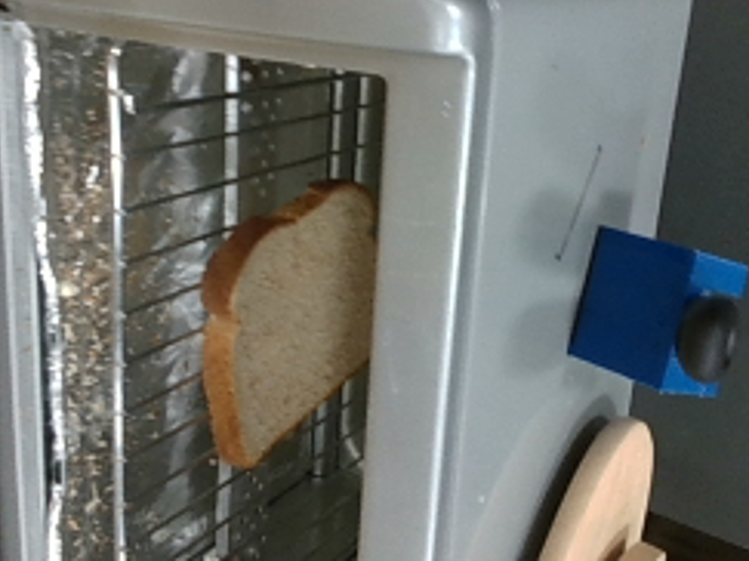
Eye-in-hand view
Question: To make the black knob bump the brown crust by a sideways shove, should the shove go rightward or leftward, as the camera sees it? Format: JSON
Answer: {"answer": "leftward"}

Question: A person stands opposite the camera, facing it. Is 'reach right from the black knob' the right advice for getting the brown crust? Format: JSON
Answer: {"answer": "yes"}

